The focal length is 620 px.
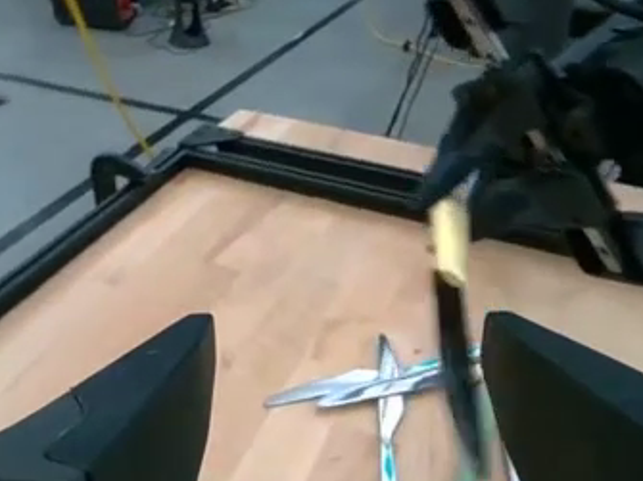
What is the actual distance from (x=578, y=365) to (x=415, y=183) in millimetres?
637

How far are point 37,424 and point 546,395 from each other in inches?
2.54

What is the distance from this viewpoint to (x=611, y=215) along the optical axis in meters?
0.320

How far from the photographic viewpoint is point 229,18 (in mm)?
4638

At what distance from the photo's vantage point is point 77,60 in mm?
3765

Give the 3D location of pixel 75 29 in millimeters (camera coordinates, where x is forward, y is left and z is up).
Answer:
(4287, 1732, 1489)

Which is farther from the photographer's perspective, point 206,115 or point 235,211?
point 206,115

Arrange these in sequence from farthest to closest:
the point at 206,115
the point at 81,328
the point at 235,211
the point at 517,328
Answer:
the point at 206,115 > the point at 235,211 > the point at 81,328 > the point at 517,328

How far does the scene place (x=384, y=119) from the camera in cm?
313.2

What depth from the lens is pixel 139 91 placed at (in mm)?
3363

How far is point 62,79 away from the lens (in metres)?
3.479

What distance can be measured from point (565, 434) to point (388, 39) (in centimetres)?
443.4

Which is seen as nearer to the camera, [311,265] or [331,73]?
[311,265]

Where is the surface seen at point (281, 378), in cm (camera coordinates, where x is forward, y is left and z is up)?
(48.3, 3.2, -10.7)

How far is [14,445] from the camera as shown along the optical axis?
0.196 feet

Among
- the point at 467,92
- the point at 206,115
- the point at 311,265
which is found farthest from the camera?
the point at 206,115

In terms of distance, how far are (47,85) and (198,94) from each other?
0.904 metres

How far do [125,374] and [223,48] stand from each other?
13.735 feet

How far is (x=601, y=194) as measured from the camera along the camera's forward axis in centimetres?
31.4

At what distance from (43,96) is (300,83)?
1427 millimetres

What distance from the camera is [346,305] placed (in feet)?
1.836

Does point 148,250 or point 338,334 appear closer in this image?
point 338,334

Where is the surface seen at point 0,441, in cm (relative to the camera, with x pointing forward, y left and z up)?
(6.0, 3.2, -2.0)
